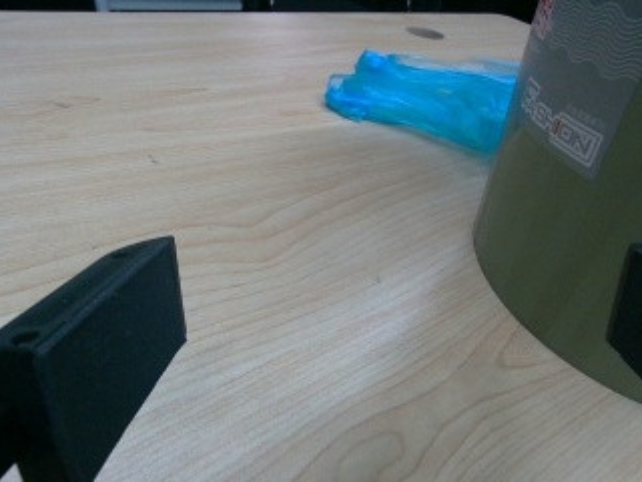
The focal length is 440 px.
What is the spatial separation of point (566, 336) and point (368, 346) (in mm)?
79

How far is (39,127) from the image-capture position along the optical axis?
26.4cm

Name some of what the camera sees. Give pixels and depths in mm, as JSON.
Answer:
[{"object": "bin wall", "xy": [632, 151], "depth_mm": 123}]

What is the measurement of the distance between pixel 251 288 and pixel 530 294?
0.116m

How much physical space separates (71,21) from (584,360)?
18.77 inches

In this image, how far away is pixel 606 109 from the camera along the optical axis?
126 mm

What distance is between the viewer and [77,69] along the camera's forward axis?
0.331 m

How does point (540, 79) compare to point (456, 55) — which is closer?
point (540, 79)

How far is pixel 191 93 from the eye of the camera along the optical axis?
0.322m

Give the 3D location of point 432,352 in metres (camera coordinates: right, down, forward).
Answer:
(0.044, 0.044, 0.167)

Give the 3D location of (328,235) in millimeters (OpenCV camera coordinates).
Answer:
(4, -2, 215)

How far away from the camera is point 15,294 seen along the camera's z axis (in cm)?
17.2

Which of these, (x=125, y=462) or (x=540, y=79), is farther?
(x=540, y=79)

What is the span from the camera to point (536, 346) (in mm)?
174

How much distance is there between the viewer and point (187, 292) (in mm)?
180

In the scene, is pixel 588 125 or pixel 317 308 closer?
pixel 588 125

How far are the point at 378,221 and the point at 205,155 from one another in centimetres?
10.9

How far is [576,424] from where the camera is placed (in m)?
0.149
